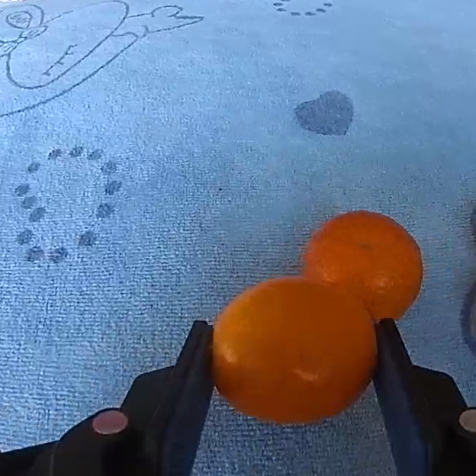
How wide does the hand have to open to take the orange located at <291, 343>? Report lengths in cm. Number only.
3.8

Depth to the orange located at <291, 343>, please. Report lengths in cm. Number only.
10.0

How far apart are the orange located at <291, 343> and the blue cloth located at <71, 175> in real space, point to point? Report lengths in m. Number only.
0.140

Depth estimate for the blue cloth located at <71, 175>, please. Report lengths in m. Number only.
0.190

